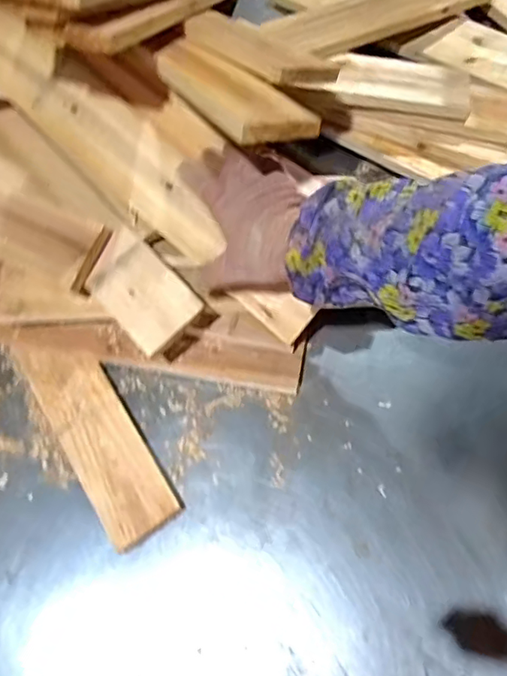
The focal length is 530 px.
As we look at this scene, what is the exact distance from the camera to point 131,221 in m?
0.617

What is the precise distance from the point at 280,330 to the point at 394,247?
19.6 centimetres

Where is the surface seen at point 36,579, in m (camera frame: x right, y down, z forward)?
(-0.228, 0.256, 0.543)

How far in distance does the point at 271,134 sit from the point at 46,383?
35.9cm

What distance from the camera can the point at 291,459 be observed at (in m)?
0.585

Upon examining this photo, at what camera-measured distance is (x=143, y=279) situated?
1.928 feet

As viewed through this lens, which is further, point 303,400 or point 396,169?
point 396,169

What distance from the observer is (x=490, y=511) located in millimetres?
541

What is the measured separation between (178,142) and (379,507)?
0.445 meters

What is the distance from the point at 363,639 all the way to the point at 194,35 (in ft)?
2.219

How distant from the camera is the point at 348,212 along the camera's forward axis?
452 mm

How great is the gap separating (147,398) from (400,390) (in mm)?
295

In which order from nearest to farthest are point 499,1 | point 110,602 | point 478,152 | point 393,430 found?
point 110,602 < point 393,430 < point 478,152 < point 499,1

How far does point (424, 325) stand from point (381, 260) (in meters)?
0.074

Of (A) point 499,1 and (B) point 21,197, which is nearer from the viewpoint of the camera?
(B) point 21,197

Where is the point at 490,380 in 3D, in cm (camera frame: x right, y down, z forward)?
(26.7, 5.0, 58.9)

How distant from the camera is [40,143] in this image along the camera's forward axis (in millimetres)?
655

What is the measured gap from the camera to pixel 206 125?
59.7 centimetres

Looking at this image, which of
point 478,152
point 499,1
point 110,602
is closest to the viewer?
point 110,602

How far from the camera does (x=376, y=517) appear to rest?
1.808 ft

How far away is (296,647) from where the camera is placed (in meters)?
0.506

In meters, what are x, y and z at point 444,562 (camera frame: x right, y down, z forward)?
(0.201, 0.238, 0.528)

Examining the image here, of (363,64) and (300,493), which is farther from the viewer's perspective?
(363,64)
